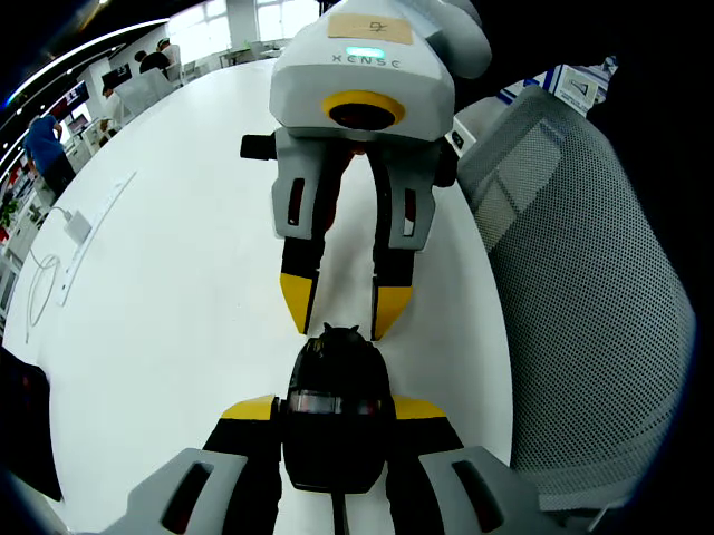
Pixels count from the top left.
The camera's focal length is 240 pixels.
estimated 3D distance, the tape measure at 335,414 to the point at 165,227 ... 285 mm
spatial distance the point at 461,129 to the point at 300,81 ... 620 mm
the tape measure at 335,414 depth from viewpoint ... 78 mm
which farther the point at 300,81 vs the point at 290,137 ... The point at 290,137
shallower of the point at 237,303 and the point at 231,414 ... The point at 231,414
range the point at 237,303 to the point at 527,351 ... 280 mm
